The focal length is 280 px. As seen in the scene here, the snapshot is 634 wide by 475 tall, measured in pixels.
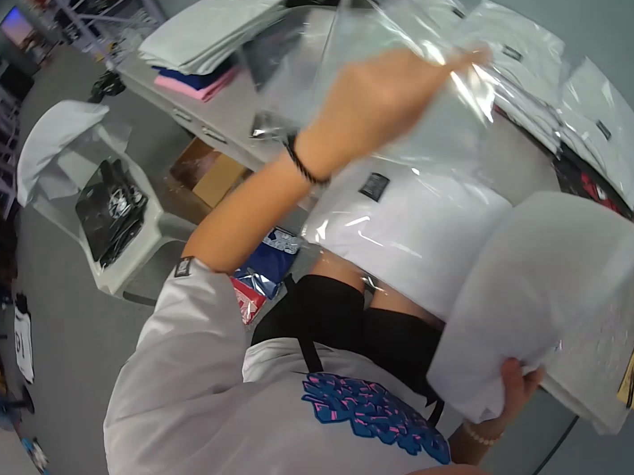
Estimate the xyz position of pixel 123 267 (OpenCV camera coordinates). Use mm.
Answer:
(-585, 86, 675)

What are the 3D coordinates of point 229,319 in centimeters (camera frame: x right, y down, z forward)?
(-9.2, 8.5, 26.8)

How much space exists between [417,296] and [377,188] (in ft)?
0.528

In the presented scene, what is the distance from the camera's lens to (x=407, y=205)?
0.361 meters

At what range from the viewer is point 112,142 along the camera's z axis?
27.44 inches

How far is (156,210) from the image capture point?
706 mm

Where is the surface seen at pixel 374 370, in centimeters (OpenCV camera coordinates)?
(9.6, 22.5, 42.0)

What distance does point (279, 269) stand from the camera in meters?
1.016

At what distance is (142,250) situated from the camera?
26.83 inches

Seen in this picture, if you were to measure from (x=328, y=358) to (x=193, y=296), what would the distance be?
27.5 centimetres

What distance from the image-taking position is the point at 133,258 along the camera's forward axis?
0.678m

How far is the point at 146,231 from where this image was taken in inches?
27.18

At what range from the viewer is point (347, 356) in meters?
0.441

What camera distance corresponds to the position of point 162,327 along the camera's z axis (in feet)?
0.658
